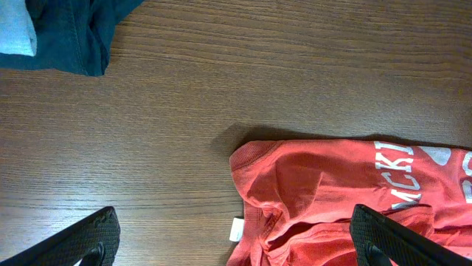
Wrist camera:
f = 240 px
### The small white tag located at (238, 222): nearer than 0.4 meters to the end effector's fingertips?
Yep

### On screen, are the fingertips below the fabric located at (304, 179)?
Yep

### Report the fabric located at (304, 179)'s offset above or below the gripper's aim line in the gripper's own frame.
0.075 meters down

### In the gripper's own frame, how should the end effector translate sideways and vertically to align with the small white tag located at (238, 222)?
0.002 meters to the right, 0.148 meters down

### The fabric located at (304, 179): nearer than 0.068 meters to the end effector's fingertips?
Nope

